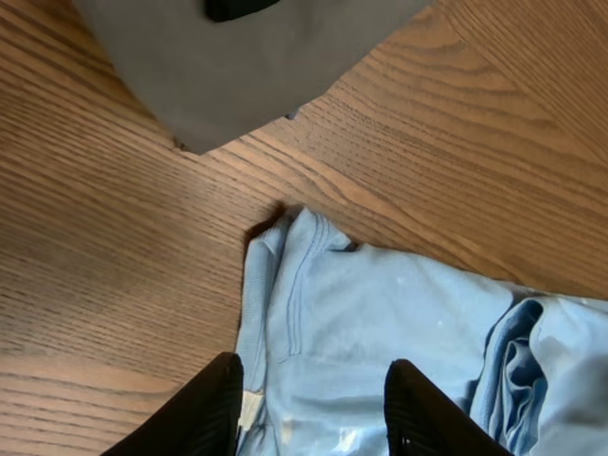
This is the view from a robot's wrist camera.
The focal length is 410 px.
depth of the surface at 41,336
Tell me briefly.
8.8 inches from the camera.
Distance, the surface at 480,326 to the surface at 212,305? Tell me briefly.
Straight line: 8.6 inches.
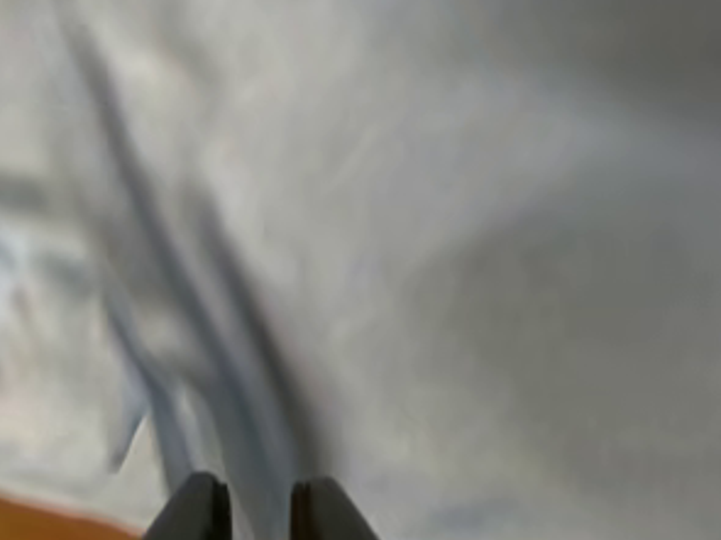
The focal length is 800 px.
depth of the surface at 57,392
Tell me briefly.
9.8 inches from the camera.
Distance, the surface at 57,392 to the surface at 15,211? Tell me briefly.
Straight line: 2.4 inches.
